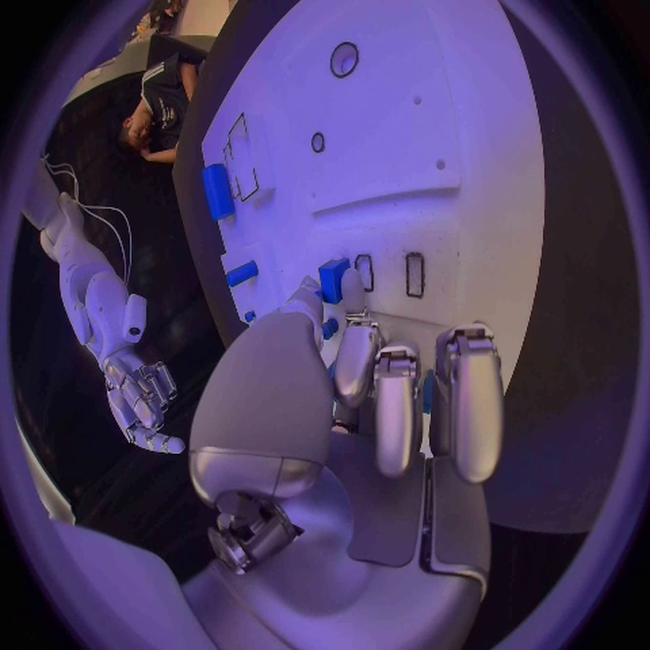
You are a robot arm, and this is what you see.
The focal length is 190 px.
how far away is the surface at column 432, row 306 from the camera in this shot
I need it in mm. 110
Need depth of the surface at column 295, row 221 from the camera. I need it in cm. 15.2
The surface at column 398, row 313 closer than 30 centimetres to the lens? yes
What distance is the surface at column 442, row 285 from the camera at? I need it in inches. 4.0
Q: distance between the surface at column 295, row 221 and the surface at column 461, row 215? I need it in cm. 12.7
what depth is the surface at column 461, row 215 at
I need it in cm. 8.0
